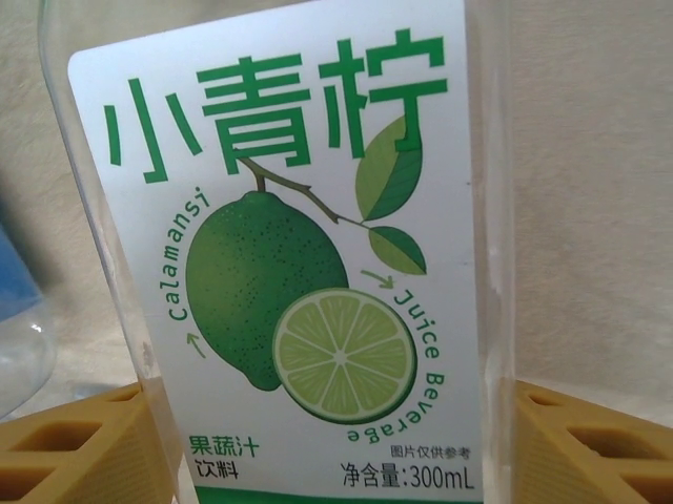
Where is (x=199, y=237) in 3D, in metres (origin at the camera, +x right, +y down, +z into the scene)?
(-0.021, -0.002, 0.064)

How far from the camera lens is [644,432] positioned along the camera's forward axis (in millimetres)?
68

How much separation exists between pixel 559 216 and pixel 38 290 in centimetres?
13.9

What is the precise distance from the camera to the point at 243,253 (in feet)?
0.208

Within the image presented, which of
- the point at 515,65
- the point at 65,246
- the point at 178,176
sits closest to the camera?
the point at 178,176

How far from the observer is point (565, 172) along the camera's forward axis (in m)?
0.086

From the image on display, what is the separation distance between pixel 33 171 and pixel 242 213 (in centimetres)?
8.3

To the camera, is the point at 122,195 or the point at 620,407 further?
the point at 620,407

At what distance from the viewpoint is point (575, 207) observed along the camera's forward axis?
8.8 cm

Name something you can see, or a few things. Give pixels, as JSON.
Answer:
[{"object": "clear lime-label bottle", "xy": [317, 264]}]

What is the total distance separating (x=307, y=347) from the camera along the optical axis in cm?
6.6

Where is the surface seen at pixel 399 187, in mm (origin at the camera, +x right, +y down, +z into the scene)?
(9, -8, 56)

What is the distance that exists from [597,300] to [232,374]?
81mm

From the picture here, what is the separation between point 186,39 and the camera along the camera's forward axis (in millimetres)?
54

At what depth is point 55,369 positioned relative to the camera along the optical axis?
0.129 metres

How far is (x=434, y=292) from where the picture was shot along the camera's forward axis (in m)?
0.060

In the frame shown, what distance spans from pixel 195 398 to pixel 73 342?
2.93 inches

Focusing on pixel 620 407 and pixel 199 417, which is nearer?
pixel 199 417
